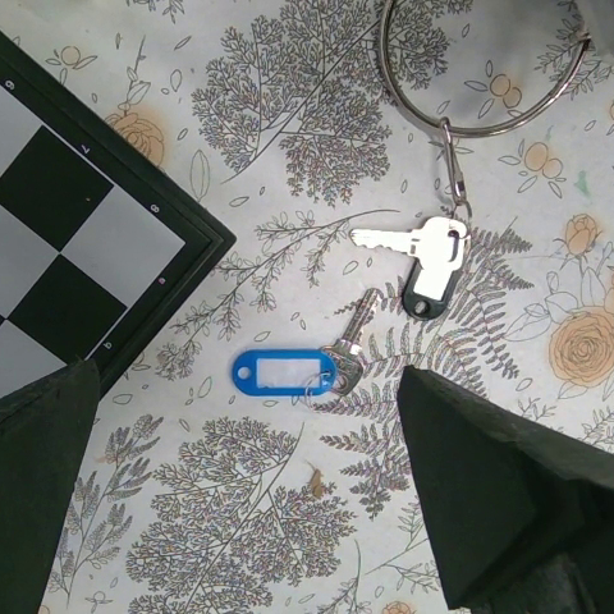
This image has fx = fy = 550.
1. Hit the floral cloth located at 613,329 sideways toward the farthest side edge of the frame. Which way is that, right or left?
Left
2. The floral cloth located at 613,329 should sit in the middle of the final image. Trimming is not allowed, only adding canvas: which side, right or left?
Right
